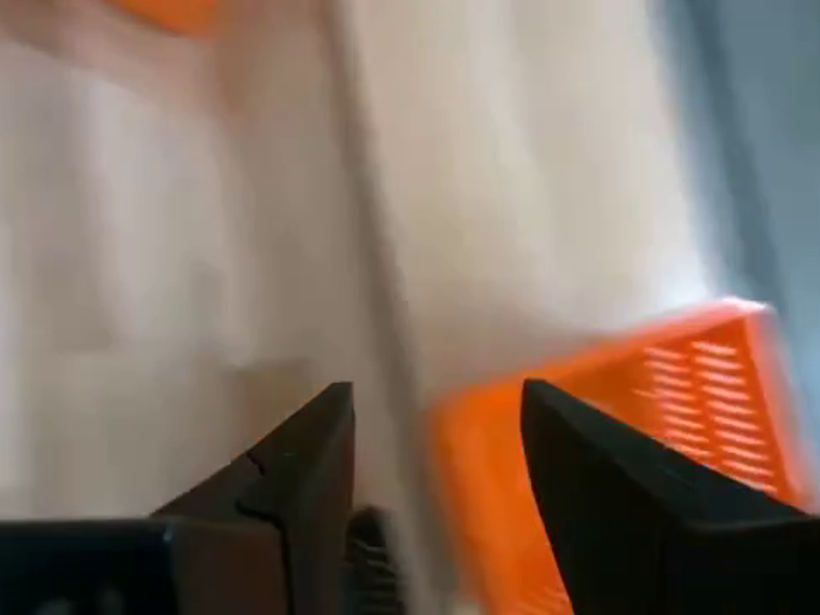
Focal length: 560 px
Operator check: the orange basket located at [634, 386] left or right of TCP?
Right.

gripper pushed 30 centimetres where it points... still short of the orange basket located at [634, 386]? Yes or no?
No.

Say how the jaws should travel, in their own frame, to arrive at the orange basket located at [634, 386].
Right: 11.4 centimetres, down: 8.1 centimetres, forward: 15.5 centimetres.

